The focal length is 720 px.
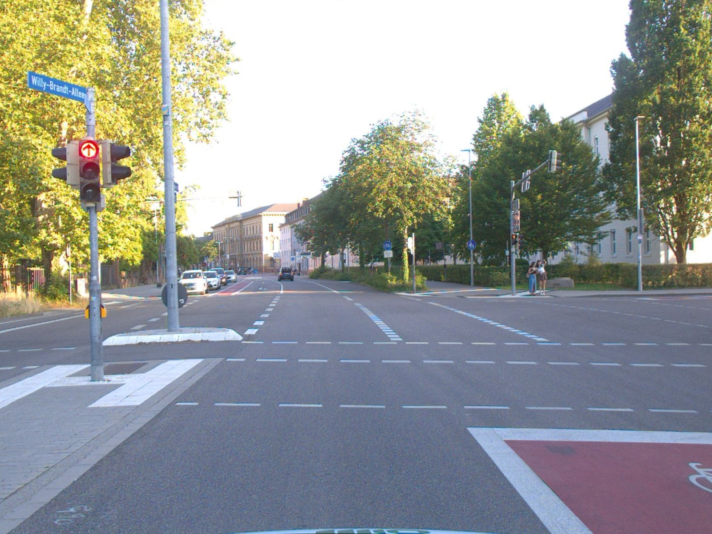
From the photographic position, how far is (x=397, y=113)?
144ft

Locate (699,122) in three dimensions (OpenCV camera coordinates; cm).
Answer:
(1840, -740, 3902)

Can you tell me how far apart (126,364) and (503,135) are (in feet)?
129

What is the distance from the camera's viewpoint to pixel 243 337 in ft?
51.2

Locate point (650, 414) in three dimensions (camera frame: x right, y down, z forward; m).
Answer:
(3.15, 1.51, 7.81)

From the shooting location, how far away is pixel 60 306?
1388 inches

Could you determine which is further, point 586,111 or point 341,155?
point 586,111

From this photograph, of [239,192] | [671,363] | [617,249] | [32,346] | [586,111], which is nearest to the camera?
[671,363]

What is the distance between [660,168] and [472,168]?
54.9ft

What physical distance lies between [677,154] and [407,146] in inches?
581

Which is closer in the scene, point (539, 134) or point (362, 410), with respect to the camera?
point (362, 410)

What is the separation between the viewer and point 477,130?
2235 inches

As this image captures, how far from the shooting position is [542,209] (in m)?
44.6

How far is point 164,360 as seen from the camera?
12.0 m

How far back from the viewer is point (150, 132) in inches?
1504

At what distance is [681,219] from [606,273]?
5170mm

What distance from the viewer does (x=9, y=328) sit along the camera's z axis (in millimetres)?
21271

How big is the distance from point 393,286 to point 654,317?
23.0 meters

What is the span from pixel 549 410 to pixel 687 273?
114 feet

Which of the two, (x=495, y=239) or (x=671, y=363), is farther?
(x=495, y=239)

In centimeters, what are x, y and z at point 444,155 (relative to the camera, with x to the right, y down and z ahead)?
(516, -620, 4215)

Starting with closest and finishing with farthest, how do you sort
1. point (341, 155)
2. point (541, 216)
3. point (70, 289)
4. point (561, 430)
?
1. point (561, 430)
2. point (70, 289)
3. point (541, 216)
4. point (341, 155)

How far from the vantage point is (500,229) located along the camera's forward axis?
4616 centimetres
